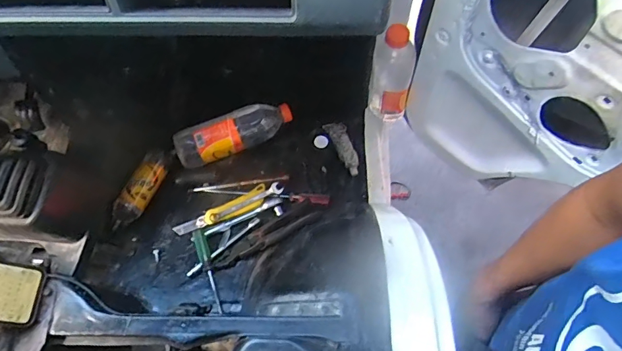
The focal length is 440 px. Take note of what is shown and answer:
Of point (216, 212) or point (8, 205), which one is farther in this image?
point (216, 212)

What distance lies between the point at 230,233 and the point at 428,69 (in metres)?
0.477

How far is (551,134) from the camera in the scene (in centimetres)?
66.3

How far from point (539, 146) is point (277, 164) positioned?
19.05 inches

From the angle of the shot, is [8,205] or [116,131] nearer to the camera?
[8,205]

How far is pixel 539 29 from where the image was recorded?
0.616 m

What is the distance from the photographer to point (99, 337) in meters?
0.602

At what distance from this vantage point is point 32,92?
846 millimetres

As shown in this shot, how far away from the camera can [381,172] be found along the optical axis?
1005 mm

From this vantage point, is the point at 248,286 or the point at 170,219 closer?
the point at 248,286

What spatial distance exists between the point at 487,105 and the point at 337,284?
37.9 cm

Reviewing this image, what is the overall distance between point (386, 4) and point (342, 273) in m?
0.398

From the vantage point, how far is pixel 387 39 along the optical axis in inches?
29.68

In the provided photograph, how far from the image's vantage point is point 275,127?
3.077ft

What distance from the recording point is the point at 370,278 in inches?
25.45

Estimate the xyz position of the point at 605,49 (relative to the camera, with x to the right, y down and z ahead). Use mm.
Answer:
(343, -147, 517)

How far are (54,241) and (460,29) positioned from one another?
75.1 centimetres

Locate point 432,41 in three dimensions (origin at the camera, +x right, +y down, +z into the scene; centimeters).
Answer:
(19.5, -21.5, 71.5)

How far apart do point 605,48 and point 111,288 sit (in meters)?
0.836

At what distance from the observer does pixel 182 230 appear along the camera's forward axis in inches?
34.30

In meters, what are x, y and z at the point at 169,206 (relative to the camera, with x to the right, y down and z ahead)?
(-0.284, 0.063, 0.894)

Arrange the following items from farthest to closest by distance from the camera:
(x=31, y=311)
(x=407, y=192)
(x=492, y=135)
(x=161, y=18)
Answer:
(x=407, y=192)
(x=492, y=135)
(x=31, y=311)
(x=161, y=18)

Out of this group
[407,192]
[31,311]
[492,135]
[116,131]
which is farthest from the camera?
[407,192]
